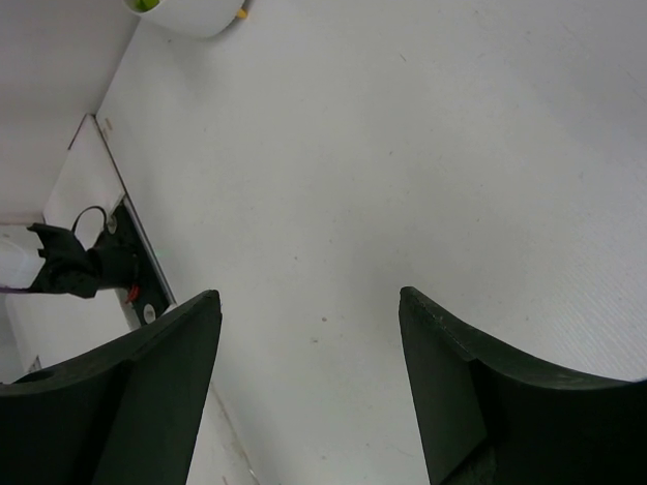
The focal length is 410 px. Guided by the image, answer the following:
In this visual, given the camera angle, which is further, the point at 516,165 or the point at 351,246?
the point at 351,246

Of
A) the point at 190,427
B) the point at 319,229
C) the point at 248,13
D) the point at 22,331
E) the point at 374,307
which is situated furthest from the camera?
the point at 22,331

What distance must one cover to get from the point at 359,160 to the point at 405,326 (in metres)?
0.261

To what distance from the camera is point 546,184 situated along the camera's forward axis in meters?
0.287

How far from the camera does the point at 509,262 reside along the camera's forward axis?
30.2 centimetres

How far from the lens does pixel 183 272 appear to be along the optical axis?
21.74 inches

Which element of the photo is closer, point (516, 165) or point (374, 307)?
point (516, 165)

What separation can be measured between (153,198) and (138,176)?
0.054m

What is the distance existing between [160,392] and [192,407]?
2.4 centimetres

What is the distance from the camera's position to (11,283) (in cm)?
46.9

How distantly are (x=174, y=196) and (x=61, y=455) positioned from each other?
0.533m

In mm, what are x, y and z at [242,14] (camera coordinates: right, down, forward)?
(-91, -256, 458)

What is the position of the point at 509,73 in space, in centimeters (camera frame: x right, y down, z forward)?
(13.7, -12.4, 29.8)

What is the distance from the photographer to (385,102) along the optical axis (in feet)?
1.181

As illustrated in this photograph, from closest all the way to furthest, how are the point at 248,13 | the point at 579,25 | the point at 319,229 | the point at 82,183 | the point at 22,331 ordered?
the point at 579,25 → the point at 319,229 → the point at 248,13 → the point at 82,183 → the point at 22,331

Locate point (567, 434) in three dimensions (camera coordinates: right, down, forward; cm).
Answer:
(3.1, 2.4, 5.1)

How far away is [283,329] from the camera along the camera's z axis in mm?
444

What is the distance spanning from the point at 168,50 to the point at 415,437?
561 millimetres

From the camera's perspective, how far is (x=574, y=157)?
0.276 meters

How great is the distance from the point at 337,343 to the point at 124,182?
1.468ft

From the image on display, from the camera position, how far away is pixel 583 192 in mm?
273

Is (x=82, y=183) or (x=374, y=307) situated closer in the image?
(x=374, y=307)

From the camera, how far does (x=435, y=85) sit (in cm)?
33.3
